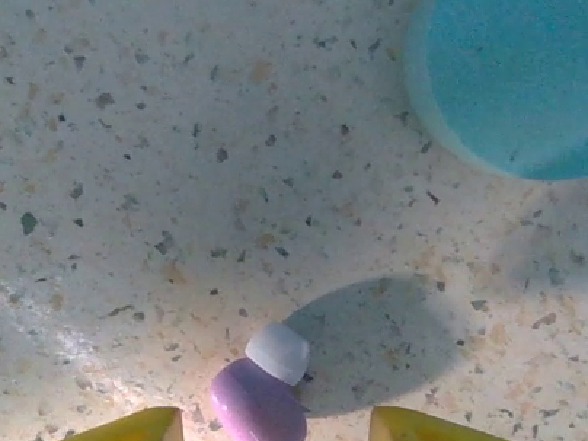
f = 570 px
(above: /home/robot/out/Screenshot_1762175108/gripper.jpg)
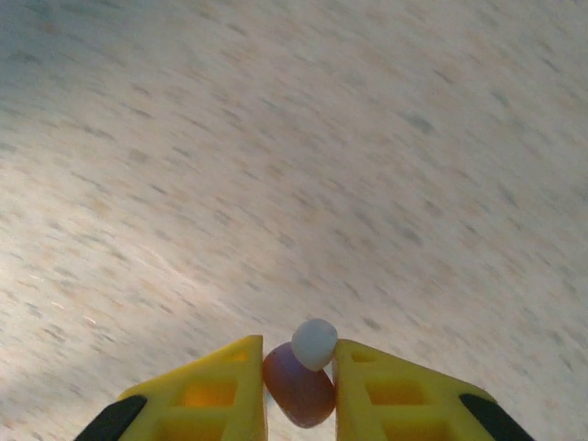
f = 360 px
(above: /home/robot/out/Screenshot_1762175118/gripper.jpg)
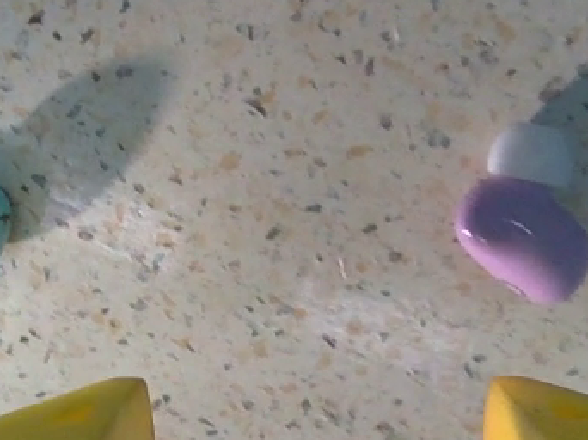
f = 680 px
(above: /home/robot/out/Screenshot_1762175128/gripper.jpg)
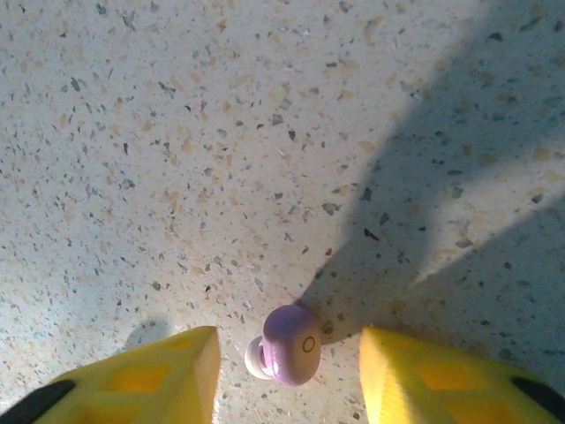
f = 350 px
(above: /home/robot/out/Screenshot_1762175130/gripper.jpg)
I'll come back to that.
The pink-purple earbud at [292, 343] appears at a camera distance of 9 cm.
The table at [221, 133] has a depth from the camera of 10 cm.
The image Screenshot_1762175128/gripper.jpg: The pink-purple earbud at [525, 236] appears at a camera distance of 10 cm.
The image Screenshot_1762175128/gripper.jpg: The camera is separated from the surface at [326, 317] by 12 cm.
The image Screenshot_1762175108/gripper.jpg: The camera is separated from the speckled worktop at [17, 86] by 10 cm.
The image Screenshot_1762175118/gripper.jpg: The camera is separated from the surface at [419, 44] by 11 cm.
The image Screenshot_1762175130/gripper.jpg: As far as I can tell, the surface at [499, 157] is 7 cm from the camera.
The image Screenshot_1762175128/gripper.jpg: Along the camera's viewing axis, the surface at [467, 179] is 11 cm out.
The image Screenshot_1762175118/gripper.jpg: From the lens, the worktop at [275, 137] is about 12 cm away.
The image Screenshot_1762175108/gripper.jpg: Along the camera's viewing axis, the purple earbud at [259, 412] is 10 cm out.
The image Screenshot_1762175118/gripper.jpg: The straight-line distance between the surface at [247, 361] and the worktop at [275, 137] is 7 cm.
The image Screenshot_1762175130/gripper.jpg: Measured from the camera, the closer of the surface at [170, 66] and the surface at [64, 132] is the surface at [170, 66].
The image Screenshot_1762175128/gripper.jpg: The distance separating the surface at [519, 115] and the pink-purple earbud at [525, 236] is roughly 2 cm.
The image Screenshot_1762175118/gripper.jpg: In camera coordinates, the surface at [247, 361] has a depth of 8 cm.
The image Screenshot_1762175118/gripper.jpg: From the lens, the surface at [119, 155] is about 12 cm away.
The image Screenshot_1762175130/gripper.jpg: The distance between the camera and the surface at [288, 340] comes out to 9 cm.
